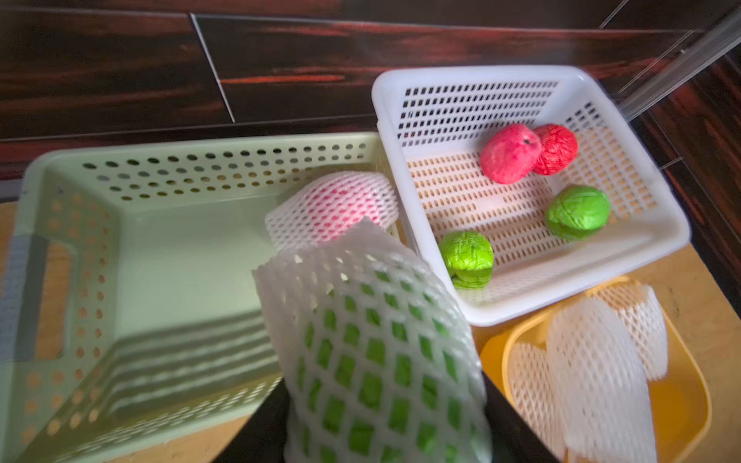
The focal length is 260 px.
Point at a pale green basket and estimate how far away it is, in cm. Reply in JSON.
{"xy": [80, 248], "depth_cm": 21.3}
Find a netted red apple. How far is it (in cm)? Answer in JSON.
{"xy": [332, 208], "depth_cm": 24.3}
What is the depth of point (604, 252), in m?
0.31
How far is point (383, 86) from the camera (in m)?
0.27
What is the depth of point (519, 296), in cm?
23.4
